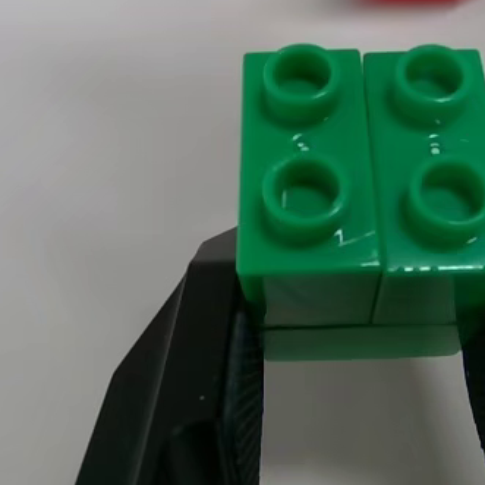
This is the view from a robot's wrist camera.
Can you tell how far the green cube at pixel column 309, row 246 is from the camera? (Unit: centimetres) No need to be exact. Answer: 7 centimetres
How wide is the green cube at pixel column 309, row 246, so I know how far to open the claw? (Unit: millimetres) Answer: 17 millimetres
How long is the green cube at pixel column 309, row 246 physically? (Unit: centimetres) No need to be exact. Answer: 4 centimetres
